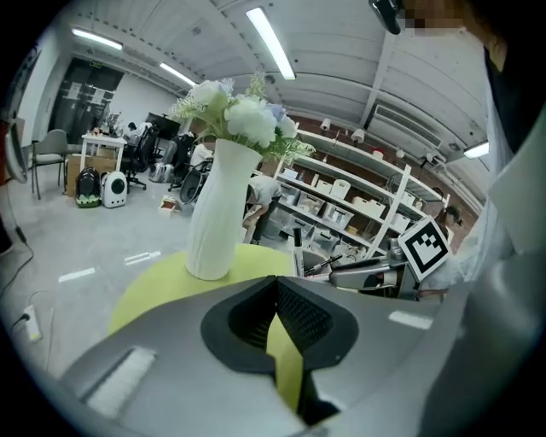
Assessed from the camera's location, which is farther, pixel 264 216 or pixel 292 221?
pixel 292 221

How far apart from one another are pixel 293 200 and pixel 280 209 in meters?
0.57

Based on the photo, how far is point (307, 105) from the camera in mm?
2329

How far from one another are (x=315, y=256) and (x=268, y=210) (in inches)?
48.45

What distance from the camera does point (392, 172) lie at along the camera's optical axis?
1619mm

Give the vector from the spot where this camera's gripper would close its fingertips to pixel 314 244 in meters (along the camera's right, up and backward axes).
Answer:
(0.623, -0.385, -1.880)

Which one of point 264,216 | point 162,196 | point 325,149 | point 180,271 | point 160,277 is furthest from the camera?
point 325,149

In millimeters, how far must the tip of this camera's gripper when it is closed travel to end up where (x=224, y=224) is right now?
128

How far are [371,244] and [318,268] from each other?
2016 mm

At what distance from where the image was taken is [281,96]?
7.652 ft

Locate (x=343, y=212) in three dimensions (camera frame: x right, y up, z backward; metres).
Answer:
(1.001, 0.075, -1.757)

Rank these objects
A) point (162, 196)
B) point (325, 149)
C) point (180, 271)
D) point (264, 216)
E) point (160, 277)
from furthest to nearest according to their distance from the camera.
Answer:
point (325, 149) → point (162, 196) → point (264, 216) → point (180, 271) → point (160, 277)

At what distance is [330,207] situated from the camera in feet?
6.05

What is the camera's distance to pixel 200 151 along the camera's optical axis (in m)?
2.03

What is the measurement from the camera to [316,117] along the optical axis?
89.26 inches

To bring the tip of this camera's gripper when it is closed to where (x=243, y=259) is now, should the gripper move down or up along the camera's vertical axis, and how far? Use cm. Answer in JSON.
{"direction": "down", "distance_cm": 5.2}

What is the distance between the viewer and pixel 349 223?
2305mm

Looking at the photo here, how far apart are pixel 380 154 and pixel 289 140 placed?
2303 millimetres

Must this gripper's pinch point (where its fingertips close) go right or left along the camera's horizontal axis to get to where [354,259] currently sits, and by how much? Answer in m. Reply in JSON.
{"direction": "right", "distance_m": 0.964}

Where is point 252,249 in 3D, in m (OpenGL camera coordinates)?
(-0.067, -0.096, -0.370)

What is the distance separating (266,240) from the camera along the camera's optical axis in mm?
1918

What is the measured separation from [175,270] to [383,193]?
2.30 m

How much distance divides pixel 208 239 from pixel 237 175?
0.356 feet

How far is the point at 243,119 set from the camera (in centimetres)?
12.5

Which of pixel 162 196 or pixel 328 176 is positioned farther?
pixel 328 176

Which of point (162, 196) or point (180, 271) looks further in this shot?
point (162, 196)

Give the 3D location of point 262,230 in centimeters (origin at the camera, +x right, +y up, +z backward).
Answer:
(-14.8, -15.2, -150.9)
